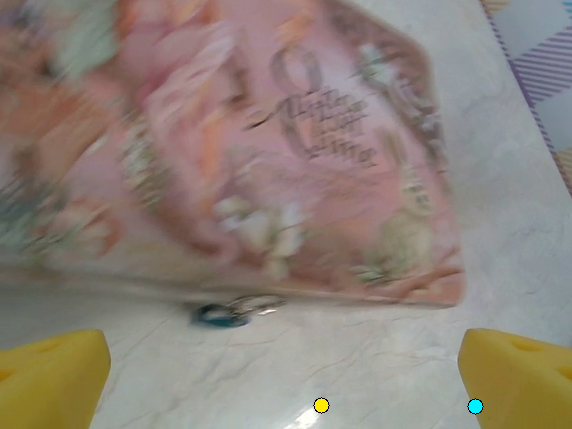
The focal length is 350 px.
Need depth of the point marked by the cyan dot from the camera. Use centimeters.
The camera is 8.9 cm from the point marked by the cyan dot.

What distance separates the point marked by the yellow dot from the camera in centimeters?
Estimated at 22.1 cm.

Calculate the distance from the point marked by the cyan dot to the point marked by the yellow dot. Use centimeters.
approx 15.2 cm

